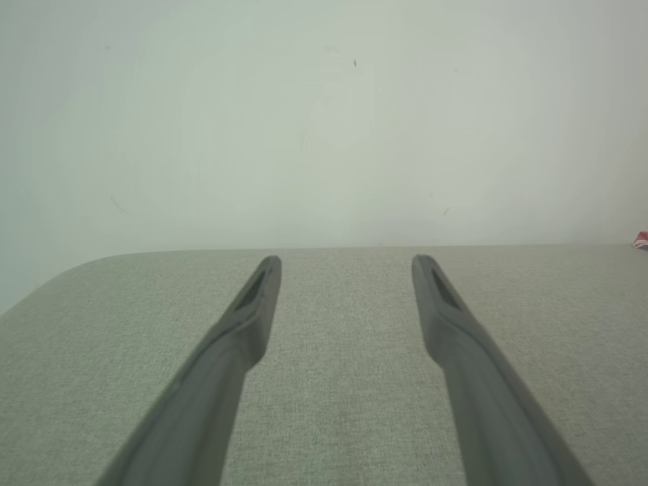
Query: depth of the spot at (394, 136)
Result: Approx. 569 millimetres.
Query: what depth is the spot at (314, 314) at
Result: Approx. 307 millimetres.
Query: Guess how far the spot at (477, 55) is from the lens.
Result: Approx. 524 millimetres.
Query: In this image, is the spot at (418, 408) over 120 millimetres away from the camera? (Y/N)
Result: Y.
Query: In terms of distance from the camera, does the spot at (500, 156) exceed the spot at (149, 258)? (Y/N)
Result: Y.
Query: Determine whether the spot at (287, 21) is located at a distance greater than 1000 millimetres from the camera. (Y/N)
Result: N.
Query: Based on this photo, what's the distance between the spot at (477, 55) and the spot at (314, 314)?
Result: Approx. 507 millimetres.
